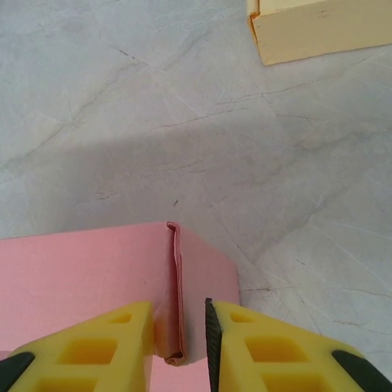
How far do you reckon the spot at (x=161, y=199) is from the box seen at (x=42, y=277) (mm)?
around 110 millimetres
Depth to the box seen at (x=42, y=277), please. [mm]
around 110 millimetres
distance camera the spot at (x=294, y=154)
[mm]
around 189 millimetres
